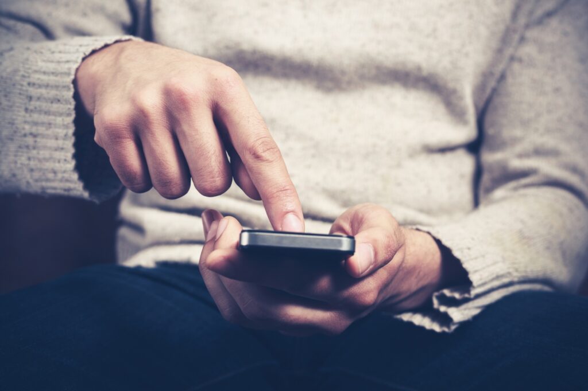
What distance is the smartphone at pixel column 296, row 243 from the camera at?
278 mm from the camera.
